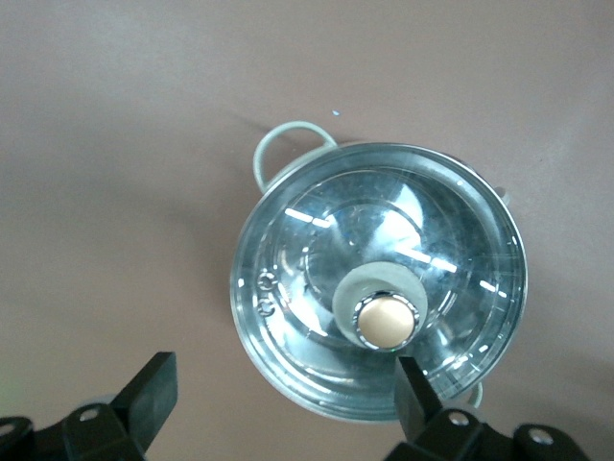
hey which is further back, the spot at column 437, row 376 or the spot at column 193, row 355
The spot at column 193, row 355
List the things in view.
A pot with a clear lid and a round knob, and black gripper fingers, over a plain brownish surface.
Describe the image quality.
Slightly soft and grainy, with glare
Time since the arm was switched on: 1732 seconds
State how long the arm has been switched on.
1732 seconds
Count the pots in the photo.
One
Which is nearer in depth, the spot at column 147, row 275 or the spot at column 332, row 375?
The spot at column 332, row 375
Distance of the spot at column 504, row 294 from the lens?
Approx. 0.311 m
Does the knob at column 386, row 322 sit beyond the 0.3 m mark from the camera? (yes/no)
No
